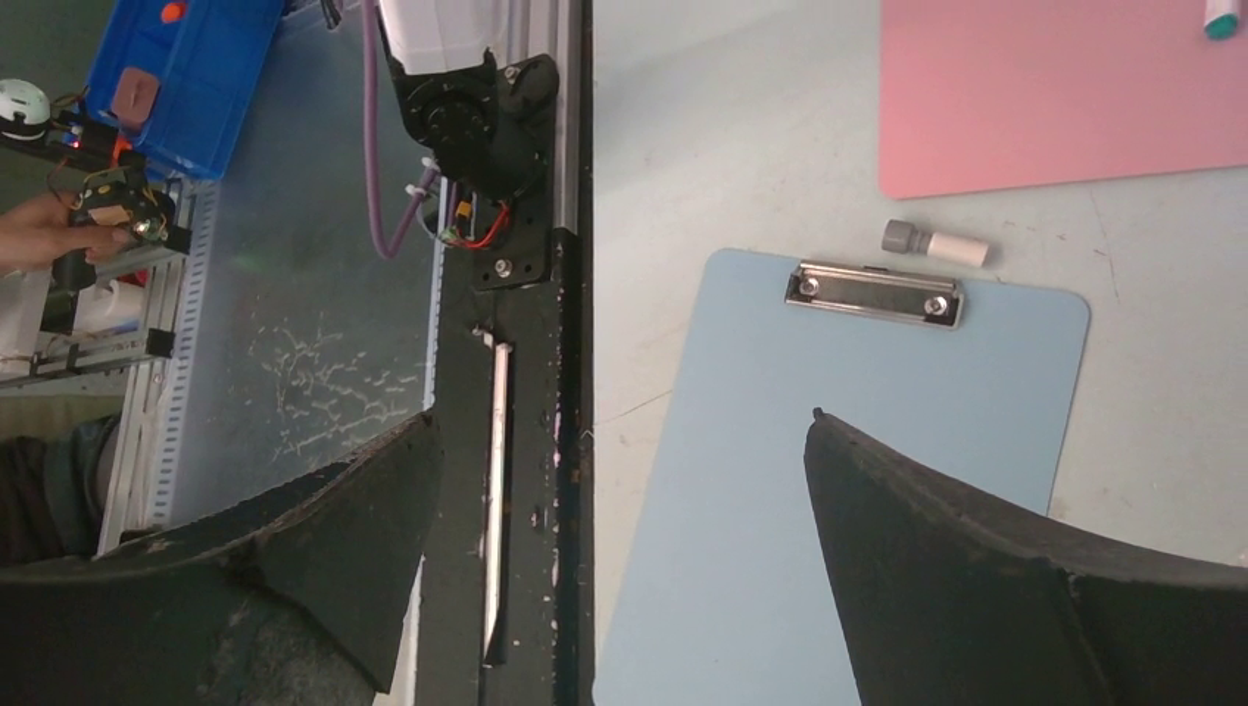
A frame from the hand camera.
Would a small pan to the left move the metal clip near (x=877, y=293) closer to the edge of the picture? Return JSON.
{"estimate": "yes"}
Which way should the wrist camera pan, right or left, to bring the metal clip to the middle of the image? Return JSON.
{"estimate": "right"}
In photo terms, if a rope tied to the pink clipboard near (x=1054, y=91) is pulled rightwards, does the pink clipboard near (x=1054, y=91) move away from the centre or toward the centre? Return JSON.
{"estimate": "away from the centre"}
